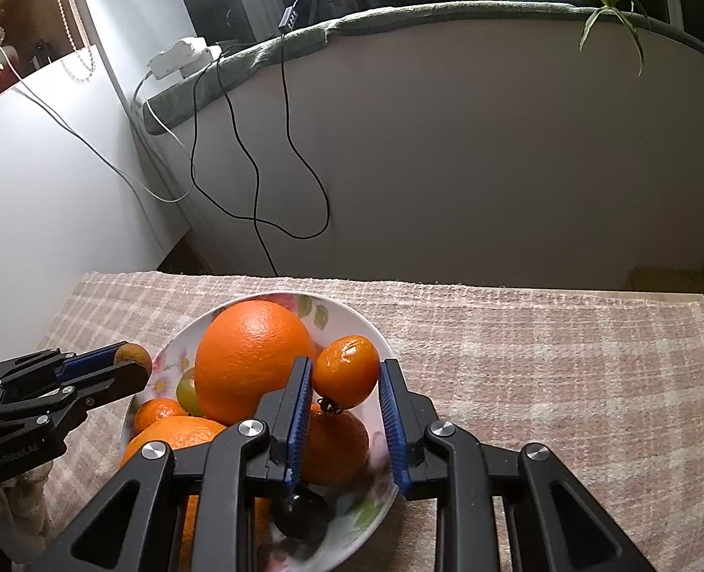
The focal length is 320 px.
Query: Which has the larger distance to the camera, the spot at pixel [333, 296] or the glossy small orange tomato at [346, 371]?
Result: the spot at pixel [333, 296]
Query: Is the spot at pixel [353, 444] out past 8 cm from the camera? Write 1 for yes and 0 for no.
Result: 1
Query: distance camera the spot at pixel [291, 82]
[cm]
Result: 38.7 cm
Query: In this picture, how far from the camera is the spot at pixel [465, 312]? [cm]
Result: 19.9 cm
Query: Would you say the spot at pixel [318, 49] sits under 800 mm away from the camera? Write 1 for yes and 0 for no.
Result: 1
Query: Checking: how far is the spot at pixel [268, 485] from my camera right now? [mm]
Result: 65 mm
